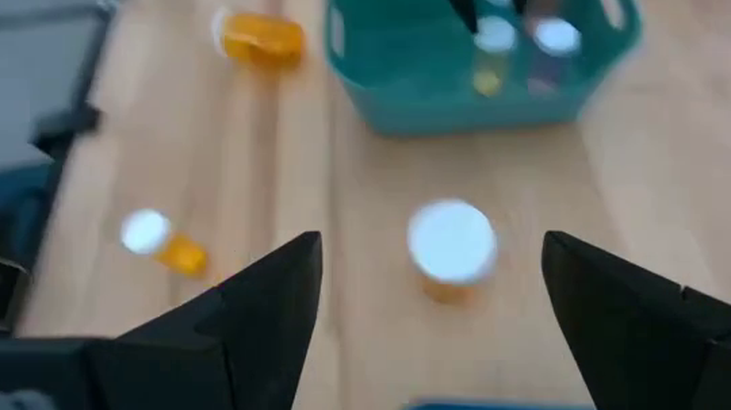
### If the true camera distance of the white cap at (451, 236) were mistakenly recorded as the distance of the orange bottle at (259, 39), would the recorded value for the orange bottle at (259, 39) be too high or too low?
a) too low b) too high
a

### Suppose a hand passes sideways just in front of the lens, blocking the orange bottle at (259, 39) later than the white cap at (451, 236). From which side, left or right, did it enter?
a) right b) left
a

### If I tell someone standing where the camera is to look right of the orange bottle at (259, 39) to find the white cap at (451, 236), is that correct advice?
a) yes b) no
a

